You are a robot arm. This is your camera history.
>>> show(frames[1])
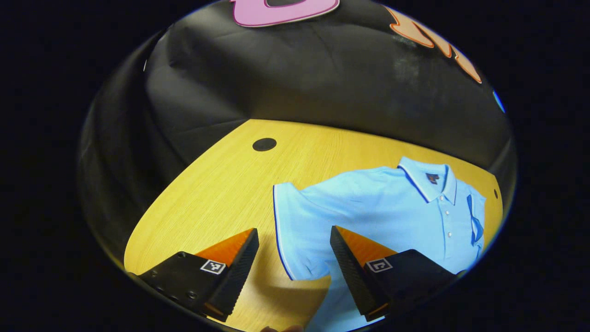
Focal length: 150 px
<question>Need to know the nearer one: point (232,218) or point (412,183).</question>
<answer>Point (232,218)</answer>
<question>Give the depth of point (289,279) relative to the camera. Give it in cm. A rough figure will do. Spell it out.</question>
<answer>Eleven centimetres</answer>
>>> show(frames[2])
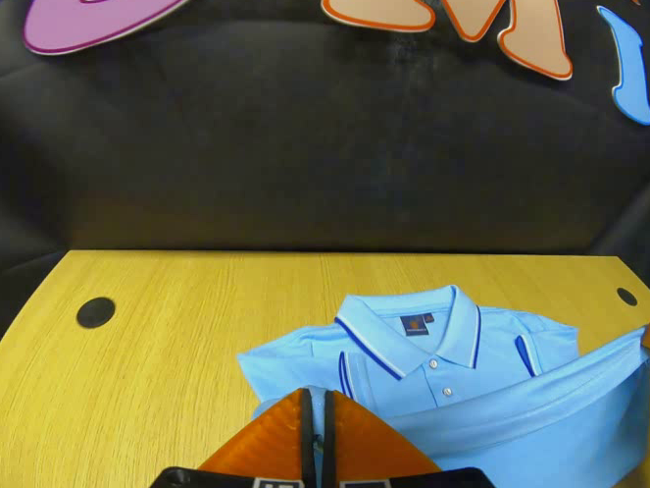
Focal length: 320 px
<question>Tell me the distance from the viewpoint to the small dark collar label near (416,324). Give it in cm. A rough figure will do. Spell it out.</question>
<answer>Thirty centimetres</answer>
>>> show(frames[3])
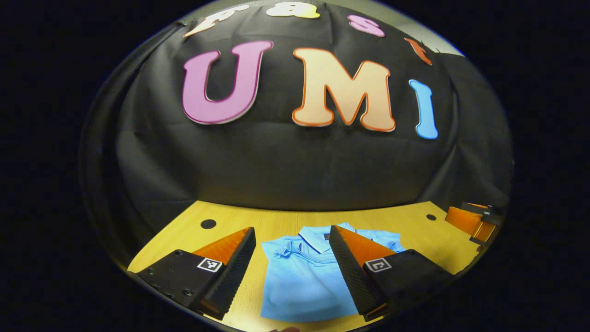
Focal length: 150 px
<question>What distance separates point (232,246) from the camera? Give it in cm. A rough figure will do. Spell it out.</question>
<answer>Ten centimetres</answer>
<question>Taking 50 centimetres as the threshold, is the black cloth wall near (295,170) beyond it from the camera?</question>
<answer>No</answer>
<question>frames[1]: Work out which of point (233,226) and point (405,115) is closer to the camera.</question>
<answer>Point (233,226)</answer>
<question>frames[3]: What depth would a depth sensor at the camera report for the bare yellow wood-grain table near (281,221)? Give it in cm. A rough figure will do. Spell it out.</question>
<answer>Forty-one centimetres</answer>
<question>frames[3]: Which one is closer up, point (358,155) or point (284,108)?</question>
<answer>Point (284,108)</answer>
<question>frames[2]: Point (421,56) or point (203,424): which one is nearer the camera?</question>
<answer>Point (203,424)</answer>
